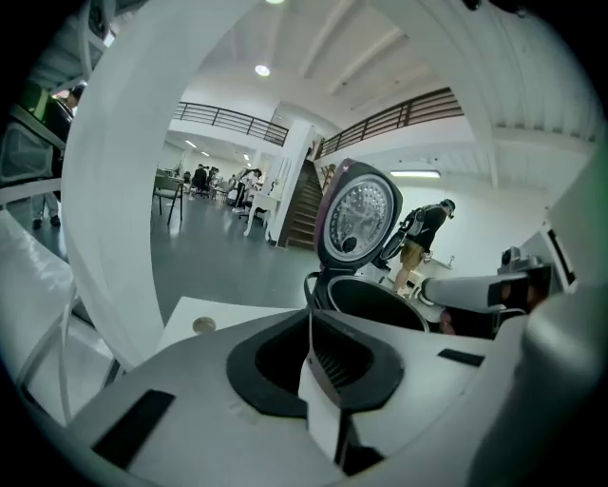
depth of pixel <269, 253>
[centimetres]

214.5

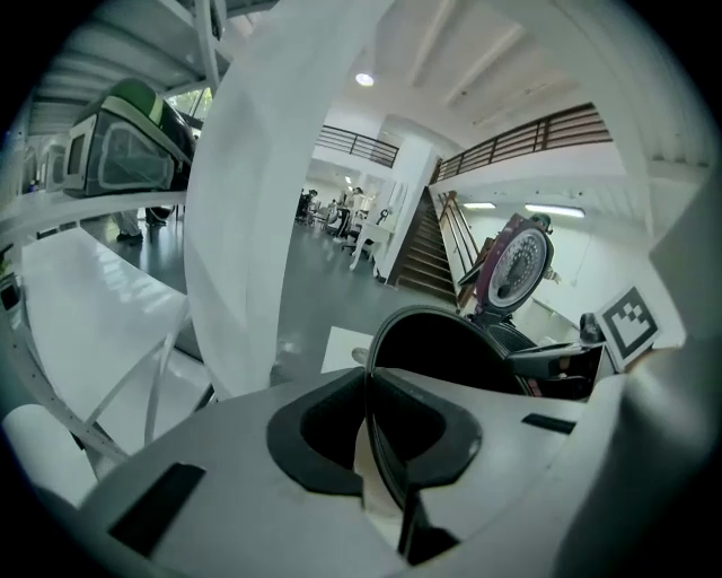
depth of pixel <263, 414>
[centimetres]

5.3

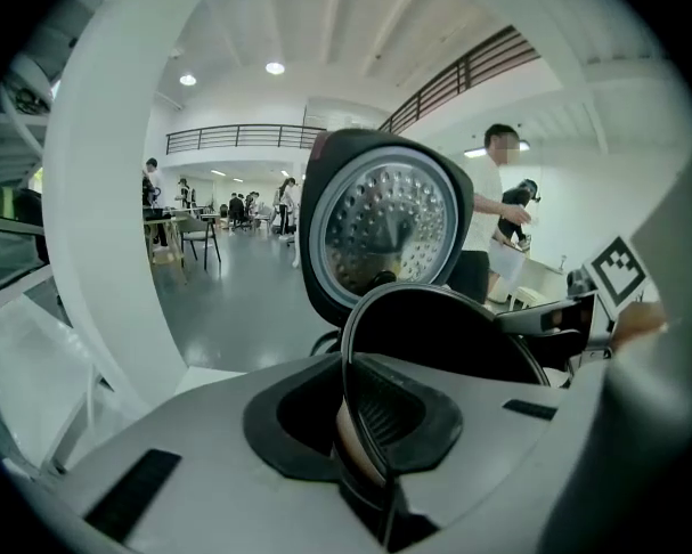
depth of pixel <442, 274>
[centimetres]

27.7

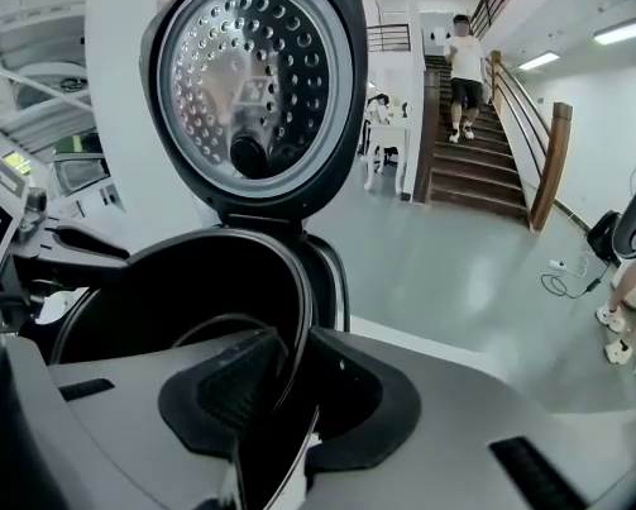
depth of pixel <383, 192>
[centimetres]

223.6

